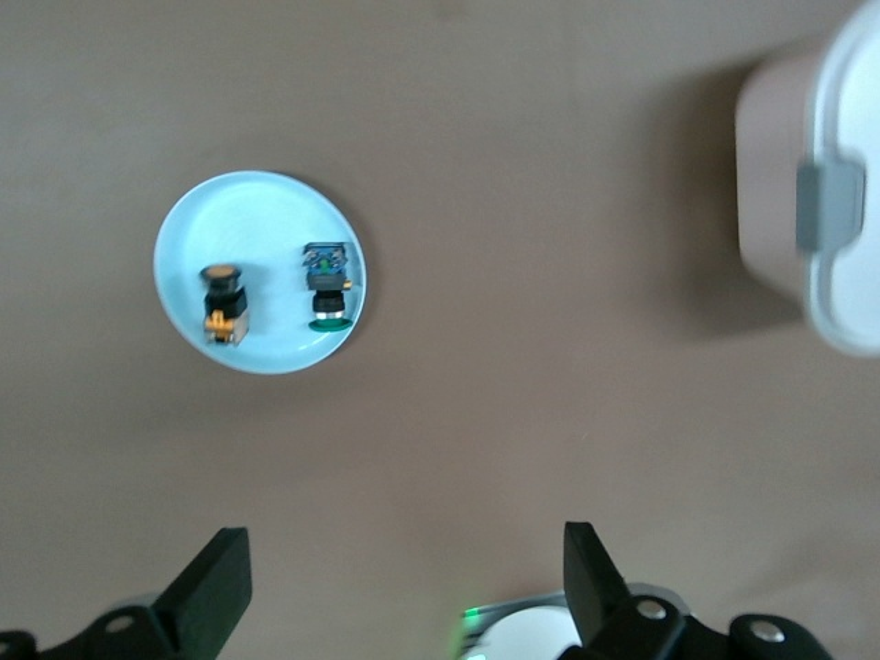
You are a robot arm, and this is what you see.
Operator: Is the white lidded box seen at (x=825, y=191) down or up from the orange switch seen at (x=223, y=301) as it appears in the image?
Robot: up
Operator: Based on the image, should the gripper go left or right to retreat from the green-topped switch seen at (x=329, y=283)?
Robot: right
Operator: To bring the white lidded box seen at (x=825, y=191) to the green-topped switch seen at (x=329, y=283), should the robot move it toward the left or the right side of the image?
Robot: left
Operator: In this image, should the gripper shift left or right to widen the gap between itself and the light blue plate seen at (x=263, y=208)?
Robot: right
